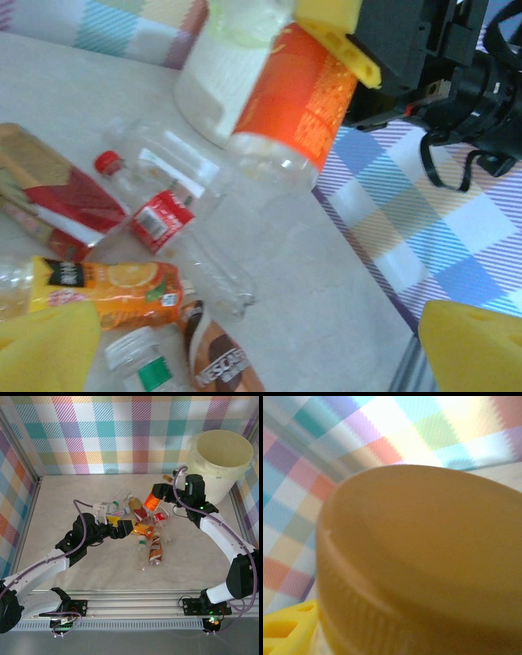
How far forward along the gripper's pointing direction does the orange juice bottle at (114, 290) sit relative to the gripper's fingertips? 13.4 cm
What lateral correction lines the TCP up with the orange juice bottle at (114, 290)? left by 11.7 cm
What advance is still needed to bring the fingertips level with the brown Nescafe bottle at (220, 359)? 12.6 cm
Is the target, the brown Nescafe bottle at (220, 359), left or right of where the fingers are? left
